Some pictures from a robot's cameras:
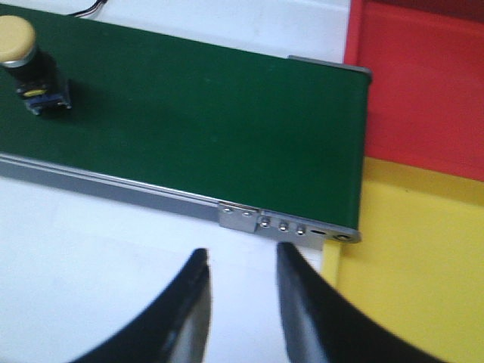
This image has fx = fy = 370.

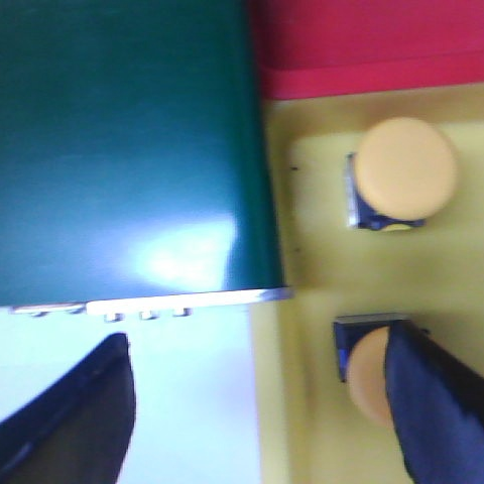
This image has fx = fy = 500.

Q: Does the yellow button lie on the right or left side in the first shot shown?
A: left
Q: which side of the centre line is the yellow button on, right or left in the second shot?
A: right
